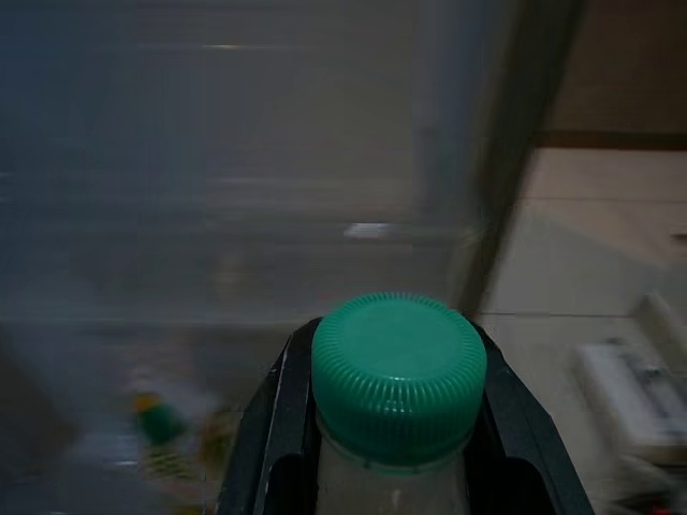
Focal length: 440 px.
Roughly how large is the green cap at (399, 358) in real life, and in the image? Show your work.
Real size ≈ 3.0 cm
Opposite edges: (399, 294), (399, 465)
Apparent size = 465 − 294 = 171 px
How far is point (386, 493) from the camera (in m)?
0.07
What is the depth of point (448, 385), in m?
0.06
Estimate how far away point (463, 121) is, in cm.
25.8
